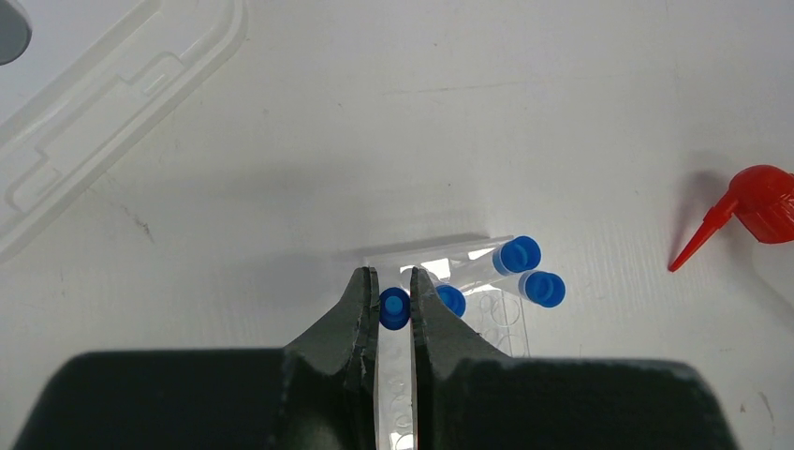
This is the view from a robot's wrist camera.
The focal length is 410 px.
1. How far away from the viewer does the blue cap at [395, 300] sit in cm? Round it.
12
2. With the gripper opened to 2.7 cm, will the small blue-capped tube at [541, 285] fit between the fingers?
yes
3. Which of the white plastic lid or the small blue-capped tube at [541, 285] is the shorter distance from the camera?
small blue-capped tube
